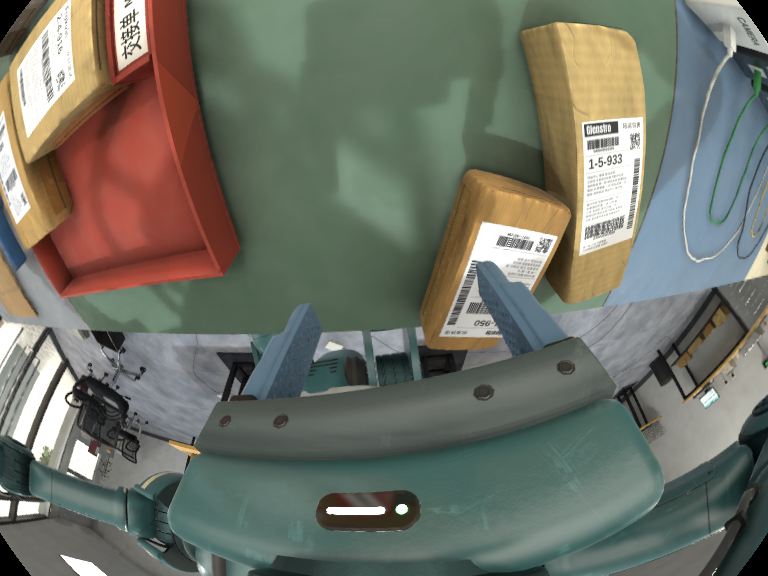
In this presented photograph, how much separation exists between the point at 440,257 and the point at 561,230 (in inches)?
4.01

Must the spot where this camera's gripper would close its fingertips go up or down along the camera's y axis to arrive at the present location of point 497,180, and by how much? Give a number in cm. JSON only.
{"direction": "up", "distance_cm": 8.2}

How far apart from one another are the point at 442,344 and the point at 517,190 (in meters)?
0.147

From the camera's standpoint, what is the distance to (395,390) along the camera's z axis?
6.3cm

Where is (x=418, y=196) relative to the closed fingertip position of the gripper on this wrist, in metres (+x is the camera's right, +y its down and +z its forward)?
(0.021, -0.076, 0.050)

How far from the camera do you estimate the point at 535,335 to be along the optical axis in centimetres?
8.1

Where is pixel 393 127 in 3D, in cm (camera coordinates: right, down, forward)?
(0.7, -11.1, 16.7)

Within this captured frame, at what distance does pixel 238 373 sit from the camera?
1.748 m

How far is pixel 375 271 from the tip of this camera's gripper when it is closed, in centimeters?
9.9

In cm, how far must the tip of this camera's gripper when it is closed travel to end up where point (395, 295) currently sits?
11.6

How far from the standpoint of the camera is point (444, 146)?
0.177 m

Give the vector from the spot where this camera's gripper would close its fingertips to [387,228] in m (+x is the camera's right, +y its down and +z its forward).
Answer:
(-0.003, -0.054, 0.068)

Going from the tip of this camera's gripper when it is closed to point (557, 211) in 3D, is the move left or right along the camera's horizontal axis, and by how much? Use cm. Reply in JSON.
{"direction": "right", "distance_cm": 11.3}

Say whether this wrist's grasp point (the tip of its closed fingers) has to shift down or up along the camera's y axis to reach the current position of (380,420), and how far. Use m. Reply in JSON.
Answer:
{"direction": "down", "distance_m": 0.023}

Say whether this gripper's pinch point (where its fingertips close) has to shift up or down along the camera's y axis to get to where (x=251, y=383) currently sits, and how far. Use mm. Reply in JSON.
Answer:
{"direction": "down", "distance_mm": 33}

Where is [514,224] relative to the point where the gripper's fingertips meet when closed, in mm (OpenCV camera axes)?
(80, -48, 12)

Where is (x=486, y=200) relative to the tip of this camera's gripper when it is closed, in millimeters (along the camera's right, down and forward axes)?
(57, -59, 2)

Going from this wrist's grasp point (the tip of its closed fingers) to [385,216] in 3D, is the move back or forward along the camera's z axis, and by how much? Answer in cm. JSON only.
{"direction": "forward", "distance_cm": 6.0}

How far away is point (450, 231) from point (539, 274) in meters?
0.080

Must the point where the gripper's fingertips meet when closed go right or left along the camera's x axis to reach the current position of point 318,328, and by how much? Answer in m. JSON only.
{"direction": "left", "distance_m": 0.044}
